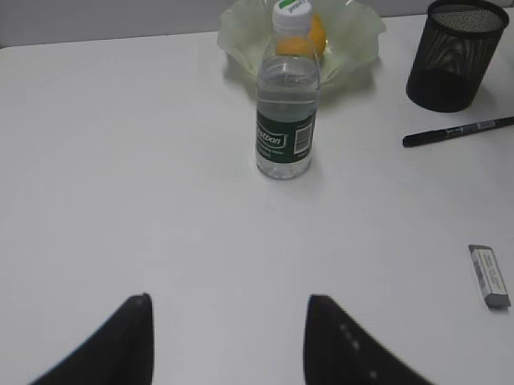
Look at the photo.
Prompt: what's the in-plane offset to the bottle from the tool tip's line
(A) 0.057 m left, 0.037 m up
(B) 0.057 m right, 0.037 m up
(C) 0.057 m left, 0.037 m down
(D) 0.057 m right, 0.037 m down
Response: (B)

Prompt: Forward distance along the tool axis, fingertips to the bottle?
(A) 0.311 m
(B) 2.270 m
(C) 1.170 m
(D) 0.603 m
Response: (A)

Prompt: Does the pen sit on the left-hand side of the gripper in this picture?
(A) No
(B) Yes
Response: (A)

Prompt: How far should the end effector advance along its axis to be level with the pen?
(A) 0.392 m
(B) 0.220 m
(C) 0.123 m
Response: (A)

